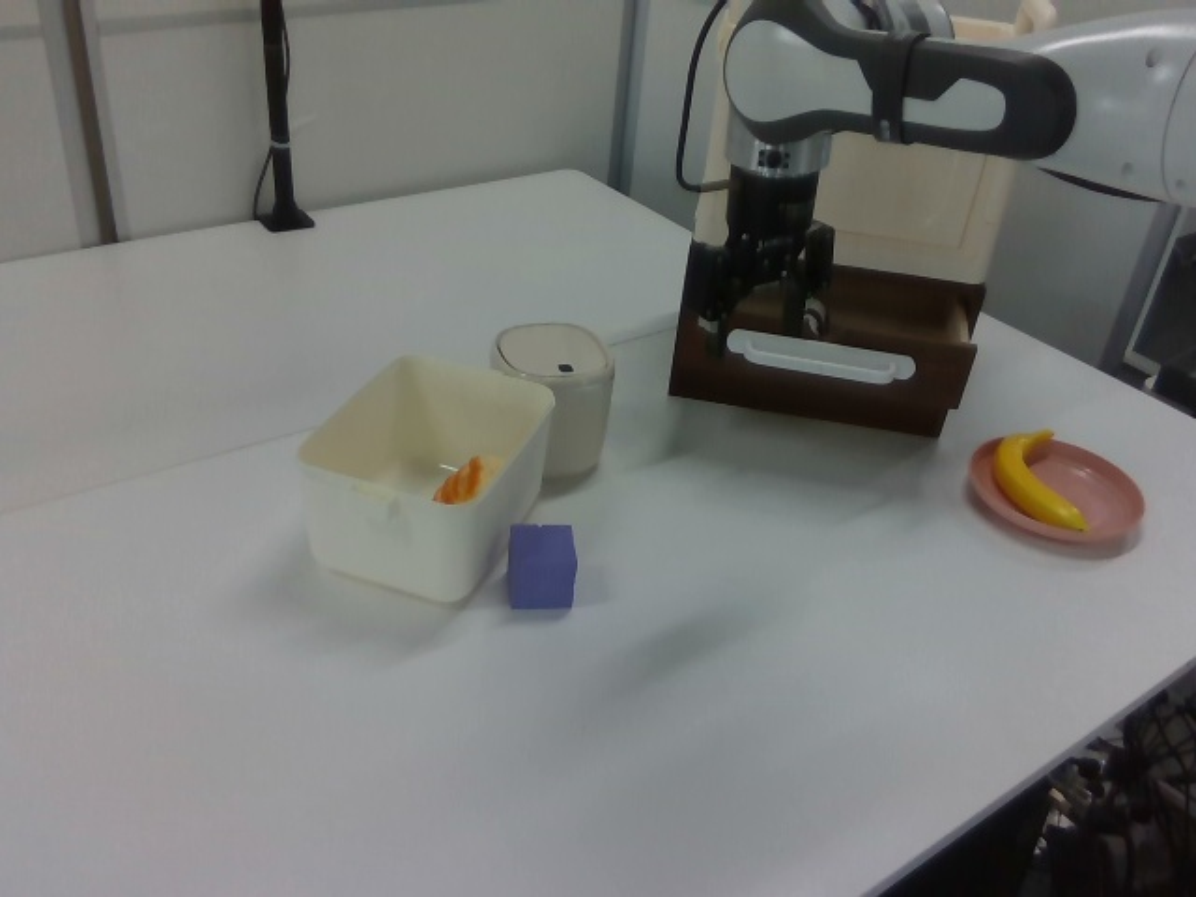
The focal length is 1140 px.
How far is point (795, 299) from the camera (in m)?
1.036
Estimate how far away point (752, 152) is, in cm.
91.0
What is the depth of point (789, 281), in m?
1.014
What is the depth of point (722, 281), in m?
0.986
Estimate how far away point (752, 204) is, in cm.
93.6
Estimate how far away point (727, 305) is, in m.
0.978
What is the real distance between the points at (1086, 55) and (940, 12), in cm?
19.1
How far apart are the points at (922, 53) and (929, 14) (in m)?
0.136
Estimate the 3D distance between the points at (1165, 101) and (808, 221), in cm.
35.4
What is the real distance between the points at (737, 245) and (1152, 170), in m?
0.369
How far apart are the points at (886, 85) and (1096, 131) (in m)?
0.128
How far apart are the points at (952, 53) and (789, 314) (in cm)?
38.8
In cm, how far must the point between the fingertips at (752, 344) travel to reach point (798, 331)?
4.7
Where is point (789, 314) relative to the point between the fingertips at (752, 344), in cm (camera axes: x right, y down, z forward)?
3.6, -2.8, 1.1
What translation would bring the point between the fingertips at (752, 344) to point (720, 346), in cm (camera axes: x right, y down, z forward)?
-3.3, 0.5, -3.6
